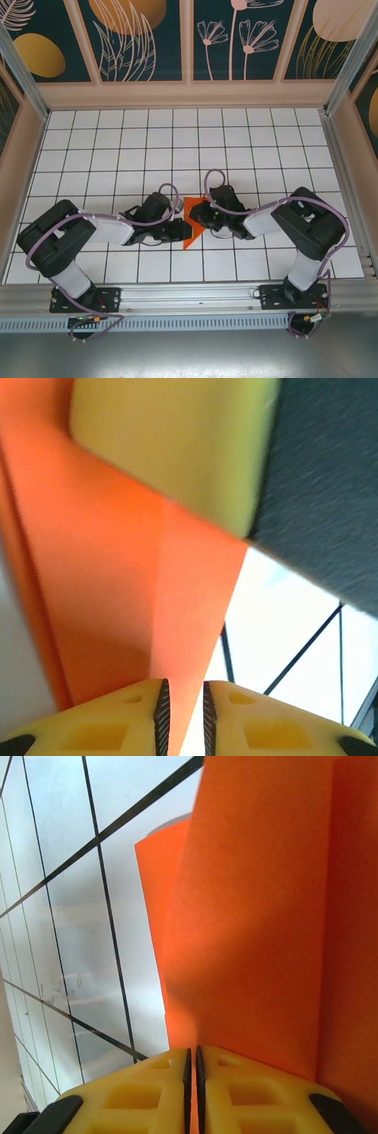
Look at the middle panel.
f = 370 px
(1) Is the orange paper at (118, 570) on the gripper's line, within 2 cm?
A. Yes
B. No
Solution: B
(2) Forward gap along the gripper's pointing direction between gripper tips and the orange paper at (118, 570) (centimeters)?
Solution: 0.7 cm
